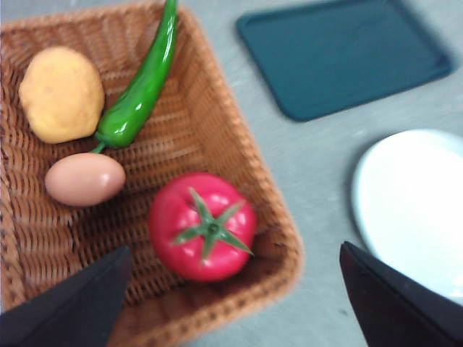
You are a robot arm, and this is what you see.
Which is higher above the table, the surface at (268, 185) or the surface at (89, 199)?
the surface at (268, 185)
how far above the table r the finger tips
6.9 inches
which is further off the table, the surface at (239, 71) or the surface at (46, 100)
the surface at (46, 100)
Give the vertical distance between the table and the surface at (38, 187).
1.3 inches
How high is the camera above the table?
11.8 inches
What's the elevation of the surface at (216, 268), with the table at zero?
2.6 inches
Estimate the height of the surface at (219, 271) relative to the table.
2.5 inches
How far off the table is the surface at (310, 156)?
0.0 inches
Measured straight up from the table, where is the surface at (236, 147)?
2.1 inches
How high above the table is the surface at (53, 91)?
2.6 inches
